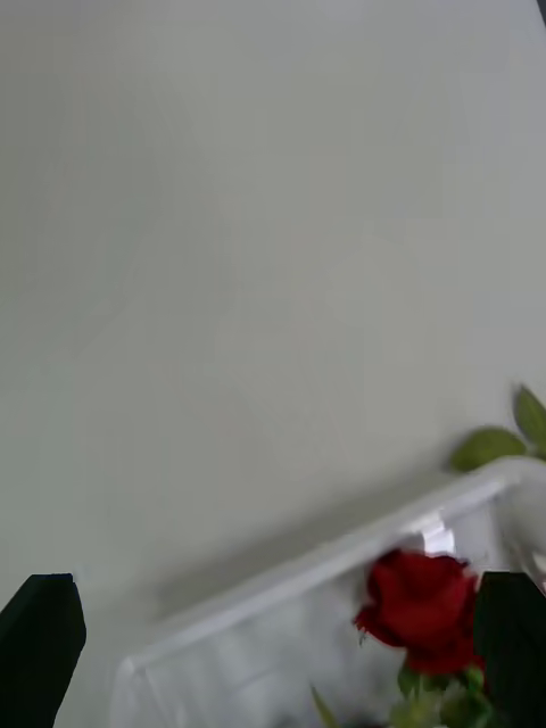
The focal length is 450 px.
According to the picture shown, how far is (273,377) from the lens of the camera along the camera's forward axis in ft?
1.18

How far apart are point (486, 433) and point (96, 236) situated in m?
0.36

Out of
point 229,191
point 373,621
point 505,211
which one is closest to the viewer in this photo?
point 373,621

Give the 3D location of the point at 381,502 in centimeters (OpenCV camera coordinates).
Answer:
(9.5, 11.3, 36.9)

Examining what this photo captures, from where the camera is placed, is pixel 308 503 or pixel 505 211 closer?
pixel 308 503

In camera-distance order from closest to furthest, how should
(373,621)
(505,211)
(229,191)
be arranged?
(373,621) → (229,191) → (505,211)

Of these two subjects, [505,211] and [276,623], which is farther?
[505,211]

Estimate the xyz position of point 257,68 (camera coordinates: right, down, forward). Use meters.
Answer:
(-0.008, -0.244, 0.364)

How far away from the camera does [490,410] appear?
38.6 centimetres

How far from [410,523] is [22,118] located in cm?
42.3

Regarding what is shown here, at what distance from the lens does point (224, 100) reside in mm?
359

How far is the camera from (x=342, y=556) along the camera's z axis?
322 mm

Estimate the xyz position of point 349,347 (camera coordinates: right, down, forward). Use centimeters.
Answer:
(6.8, -1.5, 36.9)

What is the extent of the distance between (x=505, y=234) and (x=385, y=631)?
34.0cm

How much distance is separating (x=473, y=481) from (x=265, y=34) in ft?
1.31

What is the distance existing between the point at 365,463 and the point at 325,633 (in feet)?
0.45

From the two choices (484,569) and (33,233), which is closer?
(33,233)

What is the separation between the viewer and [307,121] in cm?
36.9

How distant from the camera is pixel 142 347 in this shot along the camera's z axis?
0.34 meters

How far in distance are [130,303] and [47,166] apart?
4.76 inches

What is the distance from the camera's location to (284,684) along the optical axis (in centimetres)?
34.2

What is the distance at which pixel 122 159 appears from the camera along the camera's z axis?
0.35m

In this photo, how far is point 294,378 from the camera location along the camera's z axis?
0.36 m
